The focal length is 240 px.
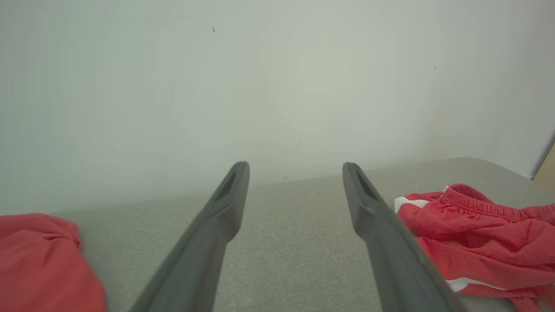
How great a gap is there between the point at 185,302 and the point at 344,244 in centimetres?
25.9

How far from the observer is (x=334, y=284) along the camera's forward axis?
230 millimetres

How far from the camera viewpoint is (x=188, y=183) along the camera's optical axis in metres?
0.542

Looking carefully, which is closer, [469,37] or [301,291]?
[301,291]

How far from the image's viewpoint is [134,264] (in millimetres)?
249

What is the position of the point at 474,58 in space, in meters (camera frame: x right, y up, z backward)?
(0.589, 0.292, -0.657)

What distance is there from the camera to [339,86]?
22.17 inches

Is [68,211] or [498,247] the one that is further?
[68,211]

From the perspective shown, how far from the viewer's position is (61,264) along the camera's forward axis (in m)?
0.220

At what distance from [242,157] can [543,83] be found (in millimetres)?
1154

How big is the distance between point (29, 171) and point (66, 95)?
17.0 cm

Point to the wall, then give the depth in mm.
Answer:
[287,75], 517 mm

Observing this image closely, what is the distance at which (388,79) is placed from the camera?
59.6 cm

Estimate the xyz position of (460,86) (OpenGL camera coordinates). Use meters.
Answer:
(0.559, 0.213, -0.680)

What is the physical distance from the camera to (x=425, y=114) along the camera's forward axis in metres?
0.679

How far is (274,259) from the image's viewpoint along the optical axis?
10.11 inches

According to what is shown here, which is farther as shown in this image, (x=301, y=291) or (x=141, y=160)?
(x=141, y=160)

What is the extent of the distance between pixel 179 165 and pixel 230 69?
9.16 inches
